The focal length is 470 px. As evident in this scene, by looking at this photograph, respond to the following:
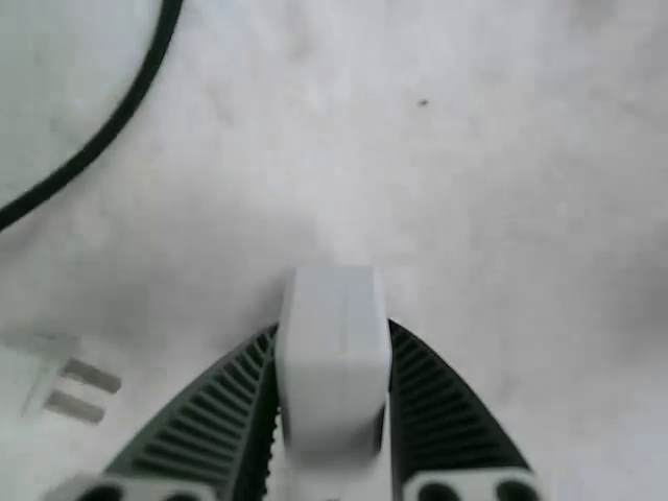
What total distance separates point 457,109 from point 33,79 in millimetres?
91

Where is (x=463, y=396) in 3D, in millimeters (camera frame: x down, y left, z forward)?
(30, -28, 95)

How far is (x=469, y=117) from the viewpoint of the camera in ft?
0.326

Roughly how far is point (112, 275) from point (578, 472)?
15.2 centimetres

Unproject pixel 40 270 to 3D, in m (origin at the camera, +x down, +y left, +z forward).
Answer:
(0.007, 0.073, 0.121)

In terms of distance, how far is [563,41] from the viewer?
0.304 ft

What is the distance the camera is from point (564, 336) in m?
0.124

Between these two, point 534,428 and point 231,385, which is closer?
point 231,385

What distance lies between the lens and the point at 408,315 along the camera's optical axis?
0.123 m

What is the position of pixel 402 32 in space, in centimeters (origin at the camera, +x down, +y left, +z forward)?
(-4.1, -1.5, 9.3)

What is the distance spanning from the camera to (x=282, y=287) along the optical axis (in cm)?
12.1

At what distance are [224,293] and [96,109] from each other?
0.172ft

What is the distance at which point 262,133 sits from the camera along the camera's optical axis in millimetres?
104

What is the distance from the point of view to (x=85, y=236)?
0.118 m

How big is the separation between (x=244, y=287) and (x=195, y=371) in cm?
3.2

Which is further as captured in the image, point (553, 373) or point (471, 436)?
point (553, 373)

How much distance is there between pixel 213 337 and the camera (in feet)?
0.425

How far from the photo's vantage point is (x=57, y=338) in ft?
0.432

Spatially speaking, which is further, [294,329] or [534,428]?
[534,428]

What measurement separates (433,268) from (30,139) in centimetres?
9.9
